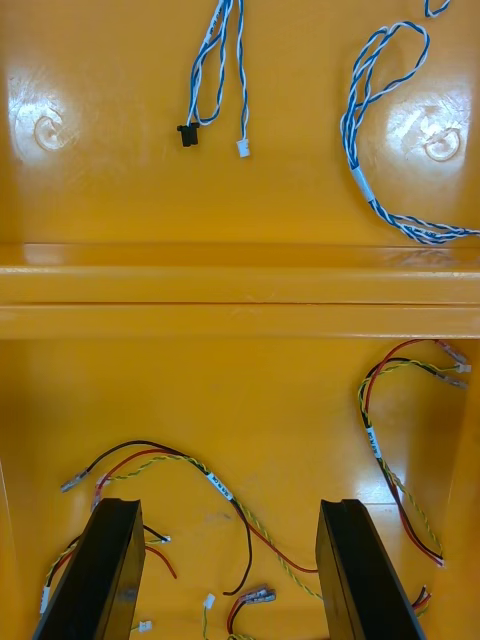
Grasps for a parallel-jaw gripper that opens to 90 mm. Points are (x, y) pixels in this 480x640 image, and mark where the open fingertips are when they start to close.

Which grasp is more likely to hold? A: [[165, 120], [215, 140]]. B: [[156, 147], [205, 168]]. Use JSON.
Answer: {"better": "A", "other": "slips"}

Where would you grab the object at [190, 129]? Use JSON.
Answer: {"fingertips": [[156, 128], [219, 134]]}

